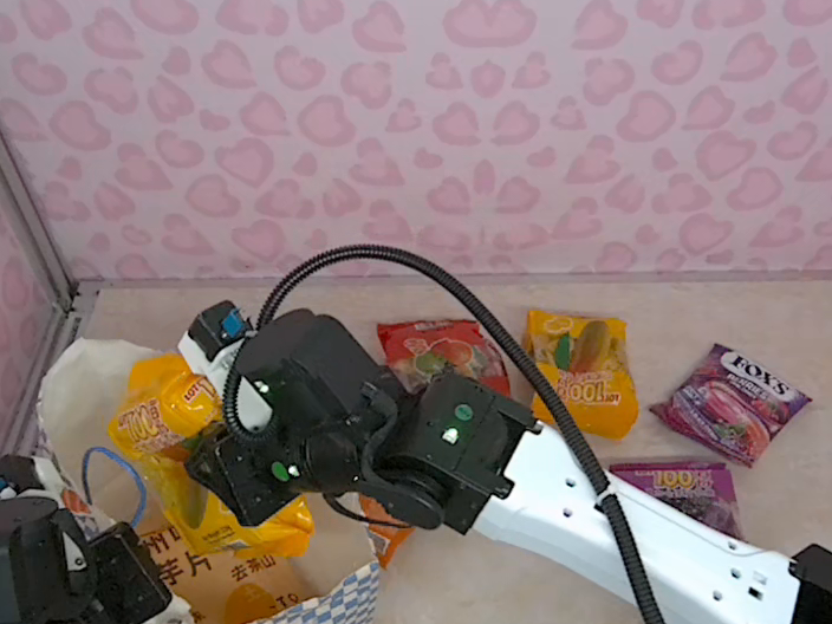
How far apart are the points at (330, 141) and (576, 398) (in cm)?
43.8
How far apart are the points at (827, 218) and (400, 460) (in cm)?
92.3
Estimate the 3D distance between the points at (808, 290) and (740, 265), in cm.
9.8
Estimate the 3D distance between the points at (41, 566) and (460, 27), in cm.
73.0
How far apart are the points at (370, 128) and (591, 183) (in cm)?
29.4
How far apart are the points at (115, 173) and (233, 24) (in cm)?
27.0
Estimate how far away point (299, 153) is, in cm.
110.1
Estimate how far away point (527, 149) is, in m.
1.11
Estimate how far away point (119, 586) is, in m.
0.61
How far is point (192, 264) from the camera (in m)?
1.24
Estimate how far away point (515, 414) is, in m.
0.52
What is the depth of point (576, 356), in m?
1.05
